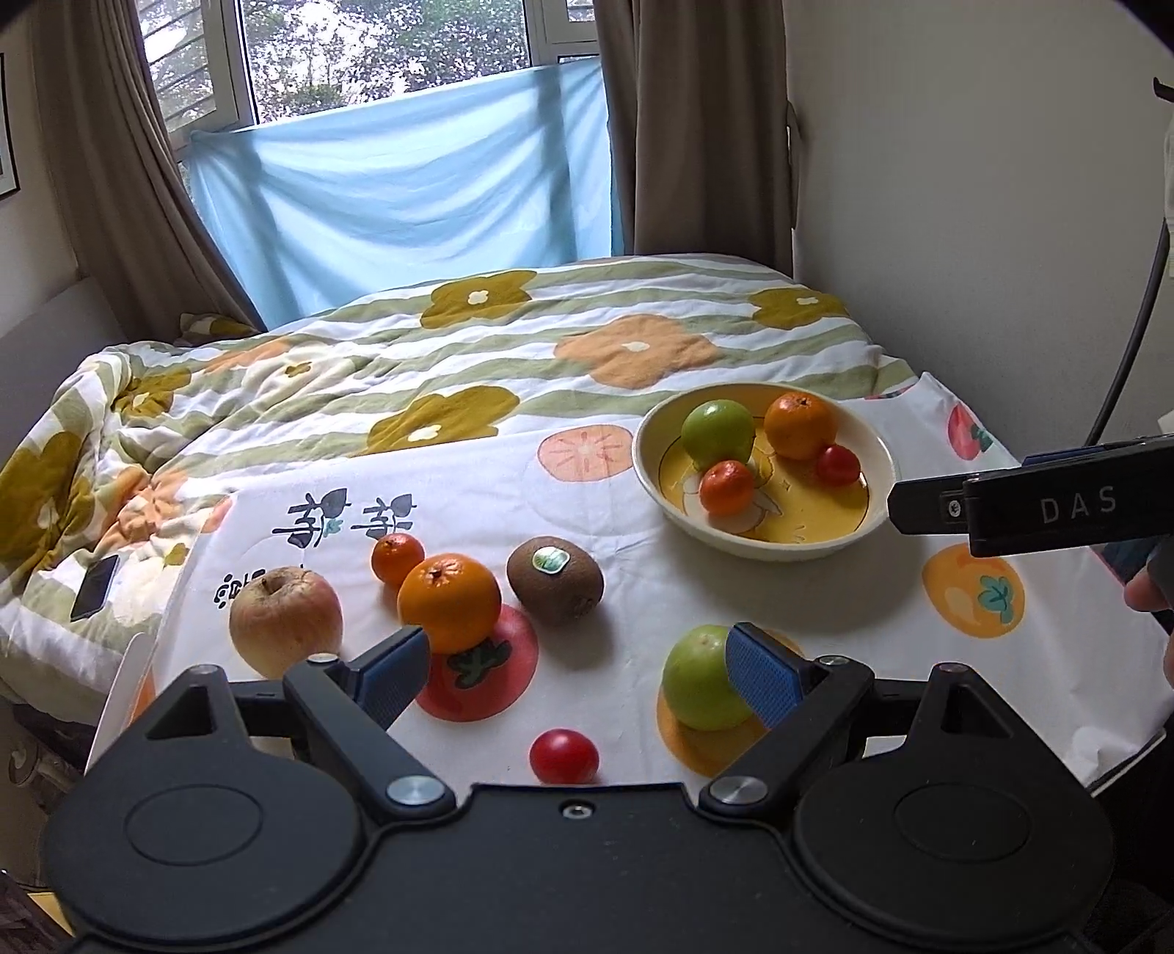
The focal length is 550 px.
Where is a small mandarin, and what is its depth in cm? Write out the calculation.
Pixel: (727, 486)
Edges: (698, 492), (755, 484)
Size in pixels = √((755 − 698)² + (492 − 484)²) = 58 px
Actual size ≈ 3.9 cm
Distance from the camera = focal length × actual size / size in pixels = 550 × 3.9 / 58 = 37.0 cm
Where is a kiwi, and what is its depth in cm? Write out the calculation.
Pixel: (556, 591)
Edges: (530, 539), (581, 617)
Size in pixels = √((581 − 530)² + (617 − 539)²) = 93 px
Actual size ≈ 5.7 cm
Distance from the camera = focal length × actual size / size in pixels = 550 × 5.7 / 93 = 33.7 cm
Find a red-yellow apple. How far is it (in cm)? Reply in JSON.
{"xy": [287, 621], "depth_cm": 27.2}
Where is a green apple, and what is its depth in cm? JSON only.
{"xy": [717, 434], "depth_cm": 38.3}
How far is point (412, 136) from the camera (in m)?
1.28
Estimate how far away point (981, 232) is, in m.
0.70
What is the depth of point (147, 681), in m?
0.28
